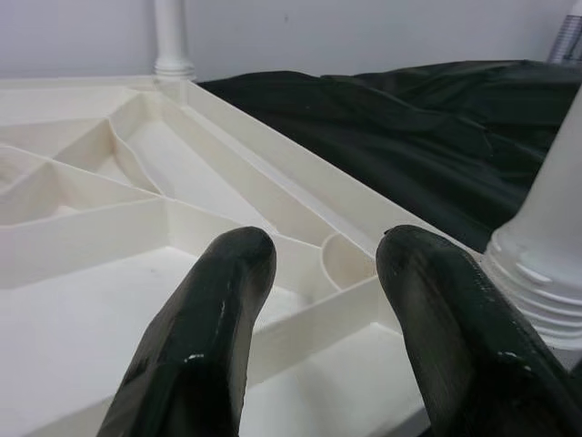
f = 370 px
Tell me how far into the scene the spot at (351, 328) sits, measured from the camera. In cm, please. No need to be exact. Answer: 16 cm
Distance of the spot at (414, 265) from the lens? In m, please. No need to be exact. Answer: 0.08 m
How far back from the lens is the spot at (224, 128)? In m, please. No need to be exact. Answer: 0.38 m
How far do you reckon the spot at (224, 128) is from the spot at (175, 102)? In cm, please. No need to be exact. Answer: 9 cm
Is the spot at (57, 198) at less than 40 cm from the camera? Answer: Yes
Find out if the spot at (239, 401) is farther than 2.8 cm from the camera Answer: Yes
